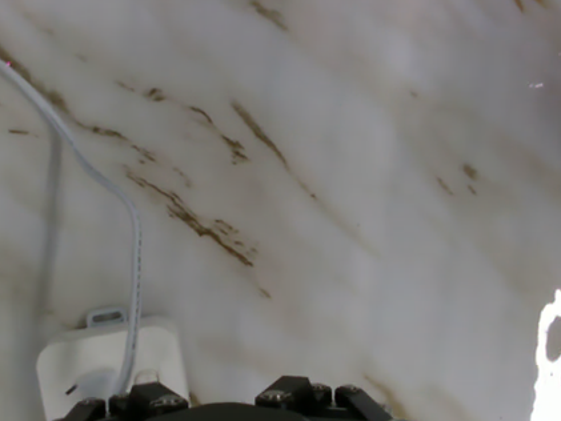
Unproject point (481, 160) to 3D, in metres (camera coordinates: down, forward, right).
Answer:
(-0.029, 0.363, 0.116)

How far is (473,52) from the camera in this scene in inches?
14.14

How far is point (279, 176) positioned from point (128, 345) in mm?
126

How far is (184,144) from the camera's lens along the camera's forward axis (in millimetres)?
337

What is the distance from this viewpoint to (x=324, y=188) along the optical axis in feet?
1.15

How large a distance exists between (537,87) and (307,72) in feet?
0.44

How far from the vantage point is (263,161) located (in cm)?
34.4

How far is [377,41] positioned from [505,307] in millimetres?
173

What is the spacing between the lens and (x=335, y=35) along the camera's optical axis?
34.7 cm

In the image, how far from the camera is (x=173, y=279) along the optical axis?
33.9cm

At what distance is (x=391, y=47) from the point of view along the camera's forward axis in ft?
1.15

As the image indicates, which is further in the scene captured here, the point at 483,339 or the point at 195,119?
the point at 483,339

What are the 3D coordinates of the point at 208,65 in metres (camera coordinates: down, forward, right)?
(-0.081, 0.337, -0.040)

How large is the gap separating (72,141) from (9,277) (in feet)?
0.28

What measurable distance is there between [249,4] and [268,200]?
10.9 centimetres

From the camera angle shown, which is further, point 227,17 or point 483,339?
point 483,339

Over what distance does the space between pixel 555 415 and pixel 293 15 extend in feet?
0.93

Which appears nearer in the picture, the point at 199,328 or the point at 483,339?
the point at 199,328

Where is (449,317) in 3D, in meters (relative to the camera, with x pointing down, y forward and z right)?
(0.063, 0.365, 0.099)

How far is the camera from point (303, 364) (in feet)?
1.16

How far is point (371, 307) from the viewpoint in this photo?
1.172 feet
